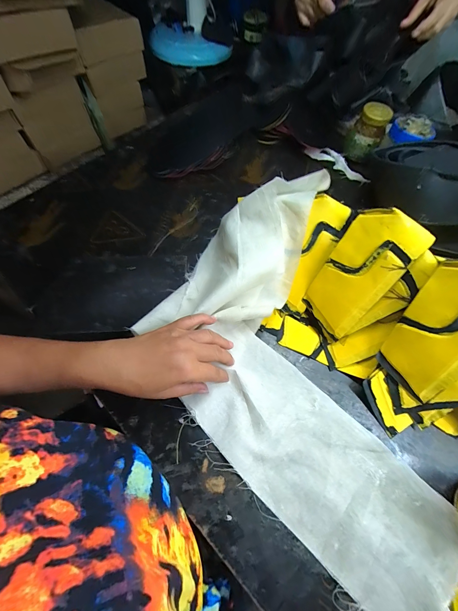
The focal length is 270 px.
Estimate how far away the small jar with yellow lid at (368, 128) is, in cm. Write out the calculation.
Edges: (384, 103), (350, 160)
Actual span ~ 13.3 cm
Apparent span = sqrt((384 - 350)**2 + (160 - 103)**2) = 66 px
Depth = focal length * actual span / apparent span = 270 * 13.3 / 66 = 54.4 cm
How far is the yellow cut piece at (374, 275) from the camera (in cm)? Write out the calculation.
Edges: (411, 218), (332, 336)
Actual span ~ 18.6 cm
Apparent span = sqrt((411 - 332)**2 + (336 - 218)**2) = 142 px
Depth = focal length * actual span / apparent span = 270 * 18.6 / 142 = 35.4 cm
